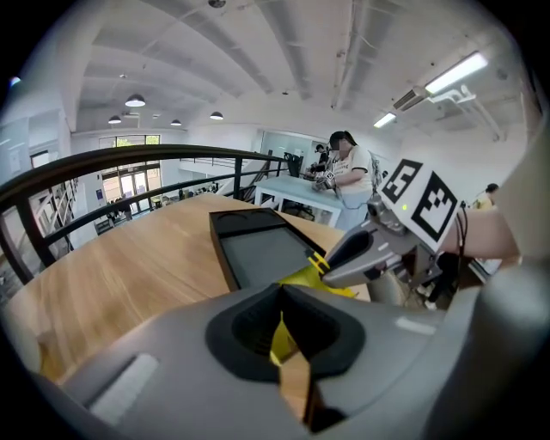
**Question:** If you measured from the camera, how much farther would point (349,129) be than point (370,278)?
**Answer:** 3.77 m

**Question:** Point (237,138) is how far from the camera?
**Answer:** 5.09 m

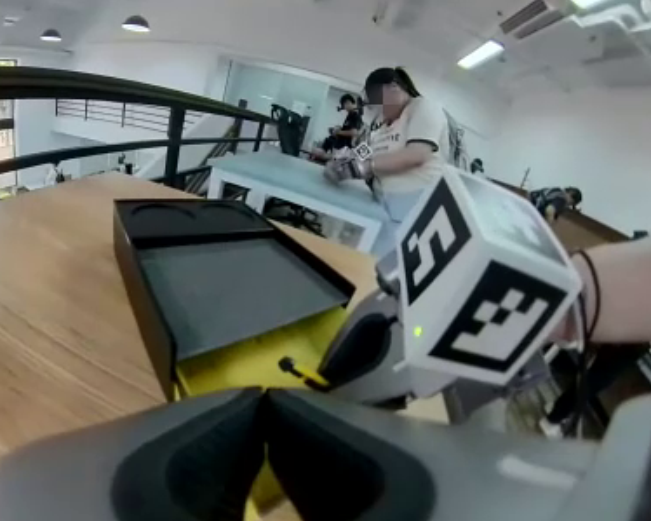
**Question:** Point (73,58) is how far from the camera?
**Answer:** 3.58 m

